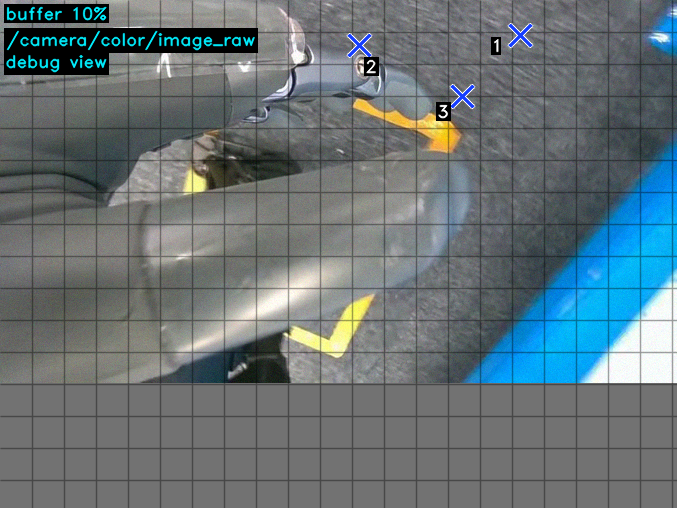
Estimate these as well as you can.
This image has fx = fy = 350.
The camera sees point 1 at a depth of 274 mm.
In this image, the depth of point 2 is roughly 290 mm.
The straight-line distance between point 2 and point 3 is 98 mm.
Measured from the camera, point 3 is 291 mm away.
